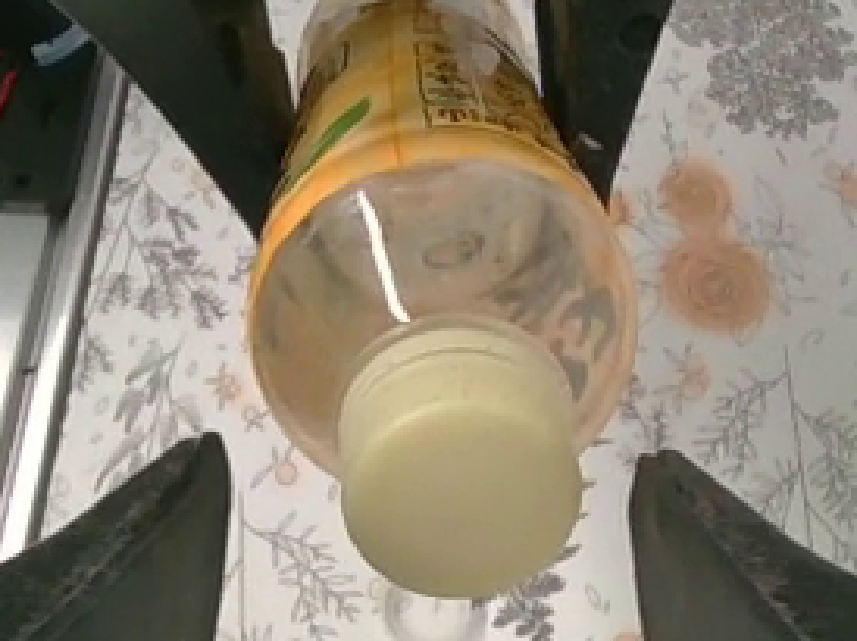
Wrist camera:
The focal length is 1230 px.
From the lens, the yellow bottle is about 17.8 centimeters away.
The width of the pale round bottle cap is 2.8 centimeters.
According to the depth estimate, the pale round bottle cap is 14.5 centimeters from the camera.
